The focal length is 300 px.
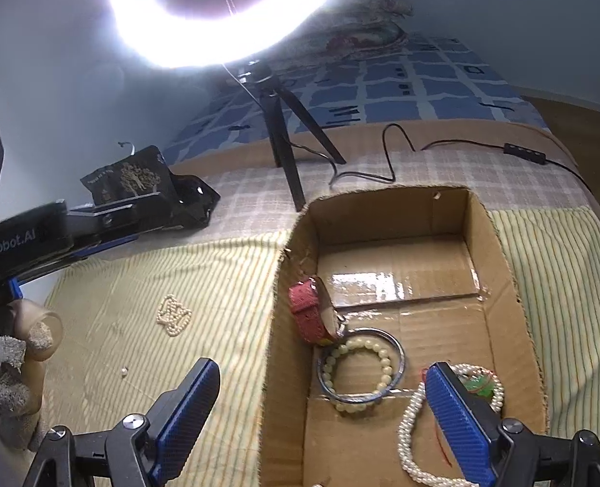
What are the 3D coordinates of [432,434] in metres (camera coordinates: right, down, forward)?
(0.095, 0.136, 0.167)

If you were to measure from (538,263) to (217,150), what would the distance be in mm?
631

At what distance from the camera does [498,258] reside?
195mm

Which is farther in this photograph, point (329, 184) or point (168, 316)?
point (329, 184)

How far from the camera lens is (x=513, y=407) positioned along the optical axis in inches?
5.66

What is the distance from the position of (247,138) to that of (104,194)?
1.066 ft

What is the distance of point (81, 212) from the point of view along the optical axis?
10.4 cm

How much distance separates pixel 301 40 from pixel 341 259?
95.4cm

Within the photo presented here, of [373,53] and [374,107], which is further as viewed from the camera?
[373,53]

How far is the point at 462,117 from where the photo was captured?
478 mm

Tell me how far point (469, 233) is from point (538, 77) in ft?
5.45

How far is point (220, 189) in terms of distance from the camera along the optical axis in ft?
1.60

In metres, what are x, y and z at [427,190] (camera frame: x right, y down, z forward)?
(0.117, -0.052, 0.258)

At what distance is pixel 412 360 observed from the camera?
213 mm

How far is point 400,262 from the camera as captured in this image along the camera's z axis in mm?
277

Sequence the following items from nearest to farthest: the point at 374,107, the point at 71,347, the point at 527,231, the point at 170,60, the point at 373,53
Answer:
the point at 527,231 < the point at 170,60 < the point at 71,347 < the point at 374,107 < the point at 373,53

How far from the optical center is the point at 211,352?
28.1 centimetres

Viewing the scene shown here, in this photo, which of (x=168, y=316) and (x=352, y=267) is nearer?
(x=352, y=267)

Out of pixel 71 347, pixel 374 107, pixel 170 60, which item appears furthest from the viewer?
pixel 374 107

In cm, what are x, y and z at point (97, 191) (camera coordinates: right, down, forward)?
(-36.4, -10.5, 44.2)

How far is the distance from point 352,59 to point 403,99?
0.47 m

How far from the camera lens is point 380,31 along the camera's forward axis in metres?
0.81

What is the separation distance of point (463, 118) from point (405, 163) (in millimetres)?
220
